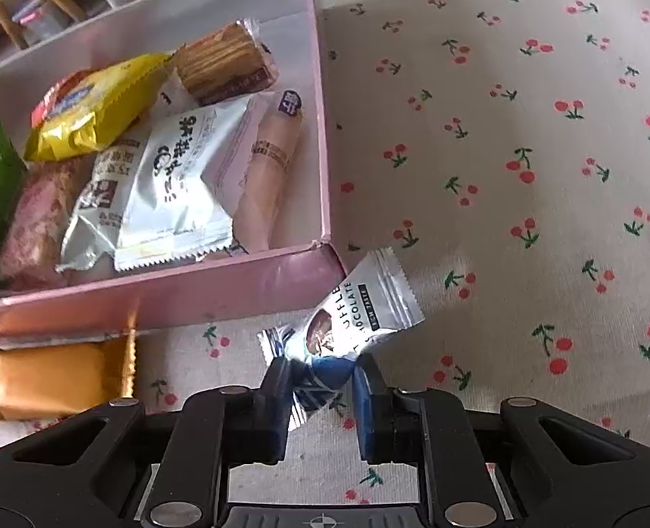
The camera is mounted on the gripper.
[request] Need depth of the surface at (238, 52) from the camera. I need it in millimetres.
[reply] 206 mm
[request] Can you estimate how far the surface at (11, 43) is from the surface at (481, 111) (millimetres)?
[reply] 1465 mm
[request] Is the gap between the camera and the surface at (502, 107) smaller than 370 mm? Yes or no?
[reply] Yes
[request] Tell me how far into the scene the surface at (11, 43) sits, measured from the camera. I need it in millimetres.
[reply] 1145 mm
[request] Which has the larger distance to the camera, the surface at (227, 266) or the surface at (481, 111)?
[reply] The surface at (481, 111)
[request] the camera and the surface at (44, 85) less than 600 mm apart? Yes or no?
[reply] Yes
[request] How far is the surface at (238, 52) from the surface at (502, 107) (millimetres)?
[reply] 122 mm
